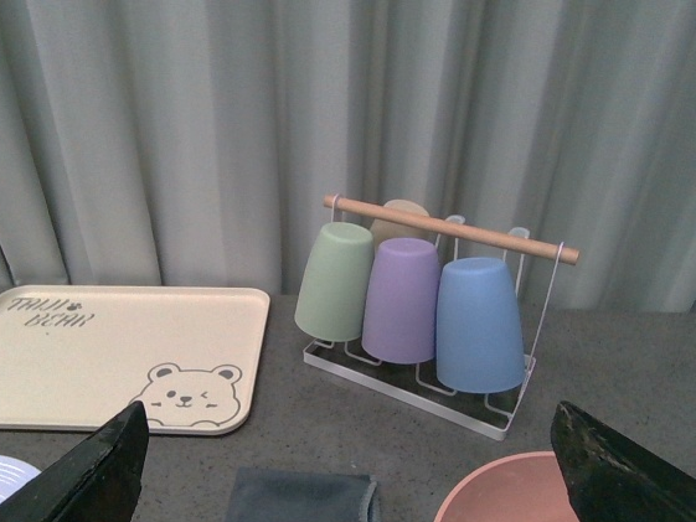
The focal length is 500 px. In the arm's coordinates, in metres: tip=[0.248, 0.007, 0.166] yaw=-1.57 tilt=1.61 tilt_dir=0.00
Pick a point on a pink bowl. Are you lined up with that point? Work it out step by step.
Pink bowl: at (509, 520)
Where the gripper would land if it went straight down: below the picture
Offset right in the picture ≈ 0.128 m
Offset up in the picture ≈ 0.148 m
Picture right, in the arm's axes = (cos(yaw), sin(yaw)) = (cos(-1.57), sin(-1.57)) = (0.001, -1.000)
Picture up, in the arm's axes = (-sin(yaw), cos(yaw)) = (1.000, 0.001)
Move = offset right · picture right + offset up · picture up = 0.128 · (0.001, -1.000) + 0.148 · (1.000, 0.001) = (0.148, -0.128) m
Goal = tip + move = (0.248, 0.007) + (0.148, -0.128) = (0.396, -0.121) m
Length of the move = √(0.148² + (-0.128)²) = 0.196 m
Lined up (within 0.02 m)? 0.196 ≥ 0.02, so no
